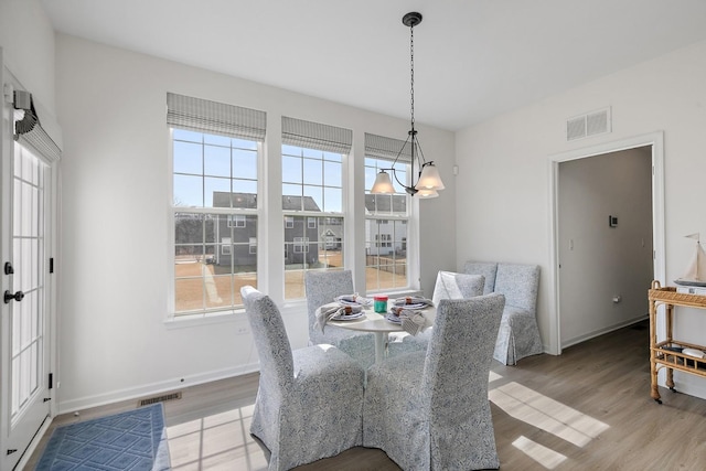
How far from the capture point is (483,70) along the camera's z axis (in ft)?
10.2

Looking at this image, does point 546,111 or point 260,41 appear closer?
point 260,41

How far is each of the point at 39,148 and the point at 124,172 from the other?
0.67 meters

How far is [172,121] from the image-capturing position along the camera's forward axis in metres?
2.93

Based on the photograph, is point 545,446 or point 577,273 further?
point 577,273

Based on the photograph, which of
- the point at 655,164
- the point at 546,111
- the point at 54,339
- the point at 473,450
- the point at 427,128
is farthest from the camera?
the point at 427,128

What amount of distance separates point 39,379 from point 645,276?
23.2ft

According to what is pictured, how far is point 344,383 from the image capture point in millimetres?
2029

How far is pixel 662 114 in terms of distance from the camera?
2902 millimetres

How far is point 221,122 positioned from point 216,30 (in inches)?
32.7

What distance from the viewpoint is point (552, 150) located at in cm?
371

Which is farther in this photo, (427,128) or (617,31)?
(427,128)

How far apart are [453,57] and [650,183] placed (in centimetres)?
430

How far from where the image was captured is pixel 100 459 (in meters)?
1.96

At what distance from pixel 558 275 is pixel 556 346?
0.79 m

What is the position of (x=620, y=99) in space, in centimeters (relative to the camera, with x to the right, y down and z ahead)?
(255, -130, 317)

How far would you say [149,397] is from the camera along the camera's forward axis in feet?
8.92

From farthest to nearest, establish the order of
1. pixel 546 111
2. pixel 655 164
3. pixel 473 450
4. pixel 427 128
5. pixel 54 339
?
pixel 427 128
pixel 546 111
pixel 655 164
pixel 54 339
pixel 473 450

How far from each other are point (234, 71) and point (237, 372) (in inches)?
112

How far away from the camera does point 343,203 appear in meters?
3.95

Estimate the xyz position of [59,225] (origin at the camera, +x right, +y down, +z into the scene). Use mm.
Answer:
(-2188, -74, 2469)

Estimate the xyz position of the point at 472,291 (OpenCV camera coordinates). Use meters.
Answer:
(1.06, 0.50, 2.94)

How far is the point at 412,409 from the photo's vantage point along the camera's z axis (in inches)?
71.3
